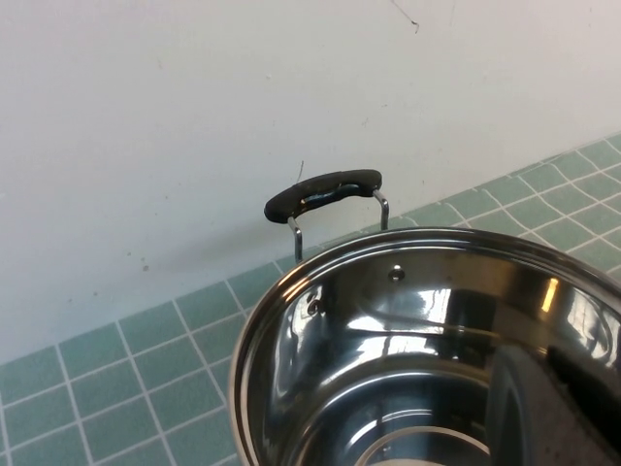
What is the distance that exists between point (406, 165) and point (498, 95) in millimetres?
113

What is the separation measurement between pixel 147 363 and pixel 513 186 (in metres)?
0.45

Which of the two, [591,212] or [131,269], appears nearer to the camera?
[131,269]

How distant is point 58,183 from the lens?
428 mm

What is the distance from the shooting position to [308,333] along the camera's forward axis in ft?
1.26

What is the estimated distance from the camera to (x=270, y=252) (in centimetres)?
57.0

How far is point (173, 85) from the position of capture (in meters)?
0.42

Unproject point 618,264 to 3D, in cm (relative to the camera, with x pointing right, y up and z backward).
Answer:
(29.8, -2.3, -56.6)

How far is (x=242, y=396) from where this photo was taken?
0.30m

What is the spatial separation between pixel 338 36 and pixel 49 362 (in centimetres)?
35.6

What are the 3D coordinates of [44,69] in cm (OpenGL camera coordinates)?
(-16.7, 10.9, -37.5)

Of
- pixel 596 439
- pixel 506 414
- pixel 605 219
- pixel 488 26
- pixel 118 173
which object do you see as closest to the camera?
pixel 596 439

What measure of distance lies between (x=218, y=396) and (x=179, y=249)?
13.4 cm

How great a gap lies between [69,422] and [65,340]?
88mm

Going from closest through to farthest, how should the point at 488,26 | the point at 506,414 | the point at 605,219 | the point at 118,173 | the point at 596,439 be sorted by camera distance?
the point at 596,439 → the point at 506,414 → the point at 118,173 → the point at 488,26 → the point at 605,219

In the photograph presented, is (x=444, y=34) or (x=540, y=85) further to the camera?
(x=540, y=85)

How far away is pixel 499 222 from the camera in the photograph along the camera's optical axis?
0.63 m

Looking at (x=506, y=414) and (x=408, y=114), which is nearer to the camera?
(x=506, y=414)

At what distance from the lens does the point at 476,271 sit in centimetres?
39.4

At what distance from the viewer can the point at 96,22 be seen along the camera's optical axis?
1.222 ft

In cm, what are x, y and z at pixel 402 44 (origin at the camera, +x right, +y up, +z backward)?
(7.9, 16.3, -48.8)

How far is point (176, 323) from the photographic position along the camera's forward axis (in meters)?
0.53

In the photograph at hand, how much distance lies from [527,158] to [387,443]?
39.5 centimetres
